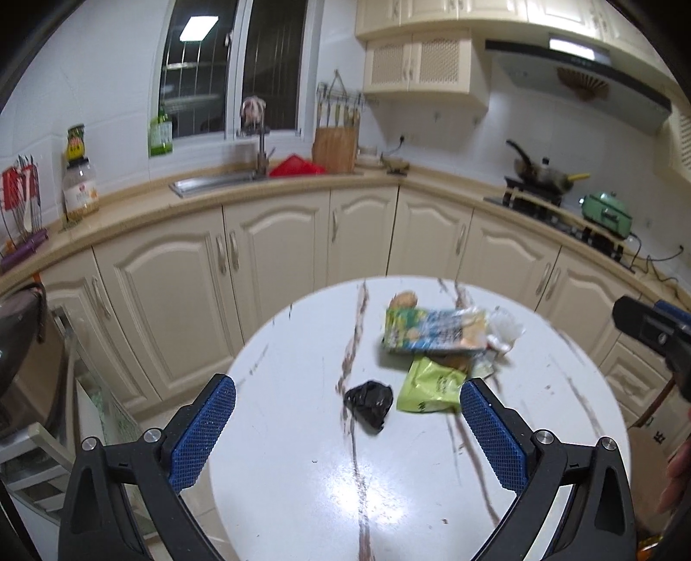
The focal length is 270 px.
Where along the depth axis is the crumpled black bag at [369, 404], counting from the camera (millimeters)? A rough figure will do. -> 248 mm.
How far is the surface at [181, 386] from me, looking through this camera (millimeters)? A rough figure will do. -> 933 mm.
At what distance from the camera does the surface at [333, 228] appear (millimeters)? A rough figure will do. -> 1112 mm.
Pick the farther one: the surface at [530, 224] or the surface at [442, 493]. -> The surface at [530, 224].
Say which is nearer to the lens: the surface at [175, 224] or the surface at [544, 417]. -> The surface at [544, 417].
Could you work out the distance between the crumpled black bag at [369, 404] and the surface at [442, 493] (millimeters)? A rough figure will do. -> 113 mm.
